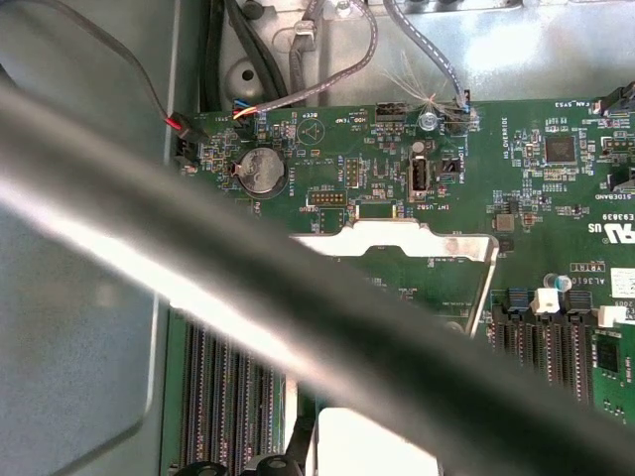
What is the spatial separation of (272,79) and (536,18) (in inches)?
4.92

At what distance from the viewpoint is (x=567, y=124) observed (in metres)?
0.156

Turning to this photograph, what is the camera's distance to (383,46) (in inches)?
7.27

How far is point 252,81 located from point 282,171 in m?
0.059

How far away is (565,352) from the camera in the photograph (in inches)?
5.65

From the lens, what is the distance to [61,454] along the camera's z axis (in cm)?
11.3

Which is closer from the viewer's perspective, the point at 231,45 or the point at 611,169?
the point at 611,169

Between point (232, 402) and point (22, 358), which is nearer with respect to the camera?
point (22, 358)

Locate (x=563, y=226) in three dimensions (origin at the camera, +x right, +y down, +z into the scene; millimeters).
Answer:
(96, -6, 152)

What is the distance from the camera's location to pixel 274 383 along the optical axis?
6.21 inches

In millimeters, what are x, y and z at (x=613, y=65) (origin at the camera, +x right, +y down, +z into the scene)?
(129, -77, 170)

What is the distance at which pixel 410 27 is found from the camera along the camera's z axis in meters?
0.113

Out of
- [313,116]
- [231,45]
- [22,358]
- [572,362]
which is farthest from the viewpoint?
[231,45]

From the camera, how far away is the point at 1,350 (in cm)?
9.5

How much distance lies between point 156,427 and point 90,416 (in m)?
0.041

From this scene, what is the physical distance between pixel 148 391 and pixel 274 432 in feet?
0.176

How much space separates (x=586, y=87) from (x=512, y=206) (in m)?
0.069

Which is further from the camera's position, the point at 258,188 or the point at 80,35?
the point at 258,188

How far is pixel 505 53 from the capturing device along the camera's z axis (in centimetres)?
17.8

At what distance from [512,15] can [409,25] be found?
0.333 ft

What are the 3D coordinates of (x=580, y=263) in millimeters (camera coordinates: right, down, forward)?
(101, 8, 150)

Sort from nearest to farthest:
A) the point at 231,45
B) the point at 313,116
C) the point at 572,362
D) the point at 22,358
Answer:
the point at 22,358
the point at 572,362
the point at 313,116
the point at 231,45

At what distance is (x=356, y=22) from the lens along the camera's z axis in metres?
0.190
